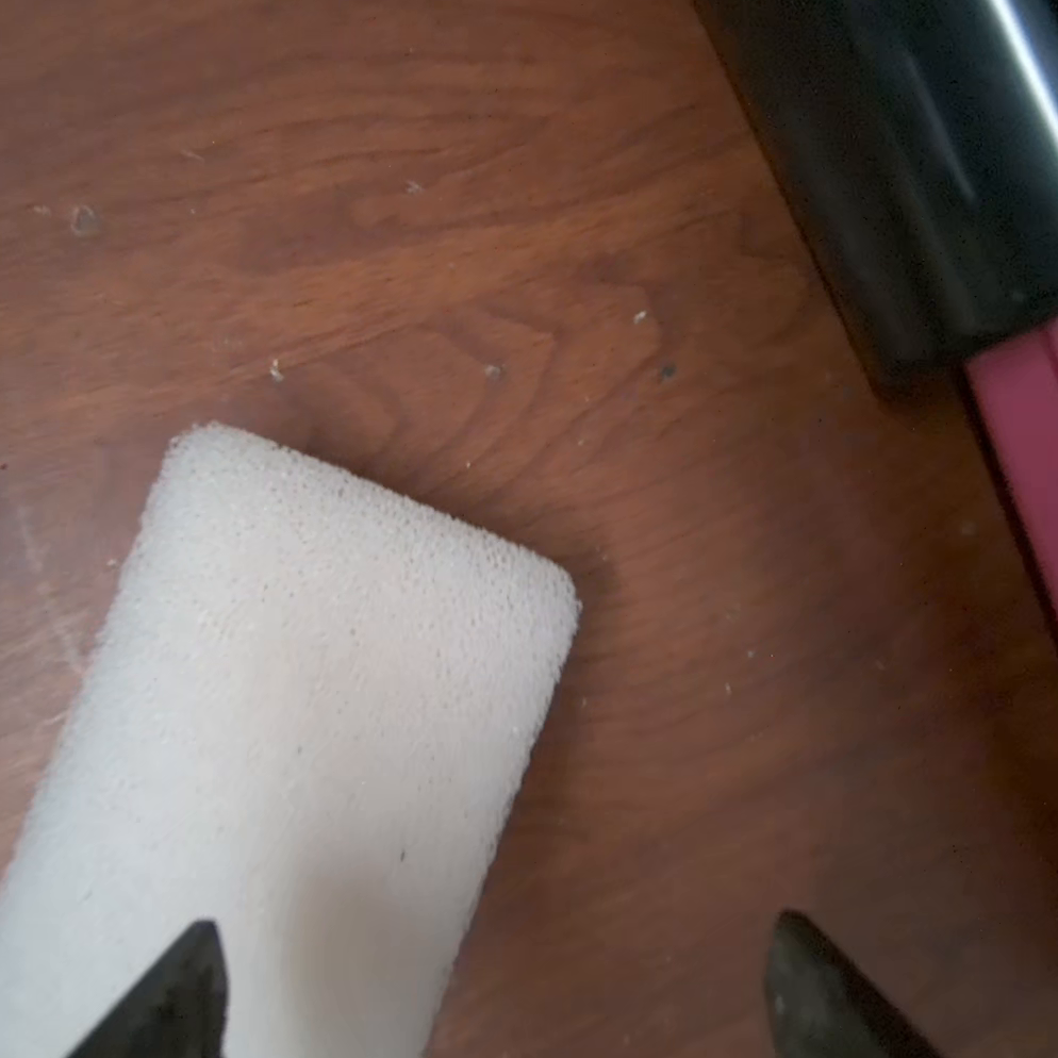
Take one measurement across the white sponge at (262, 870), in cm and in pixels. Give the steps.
Actual span ≈ 6.8 cm
Edge pixels: (43, 784), (458, 947)
Span in pixels = √((458 − 43)² + (947 − 784)²) = 446 px
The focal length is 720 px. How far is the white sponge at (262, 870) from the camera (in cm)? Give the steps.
Depth = focal length × actual span / span in pixels = 720 × 6.8 / 446 = 11.0 cm
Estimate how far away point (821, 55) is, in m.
0.113
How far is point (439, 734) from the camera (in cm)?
11.4
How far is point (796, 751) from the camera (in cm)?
14.6
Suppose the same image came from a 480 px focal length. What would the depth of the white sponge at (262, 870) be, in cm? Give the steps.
Depth = focal length × actual span / span in pixels = 480 × 6.8 / 446 = 7.3 cm
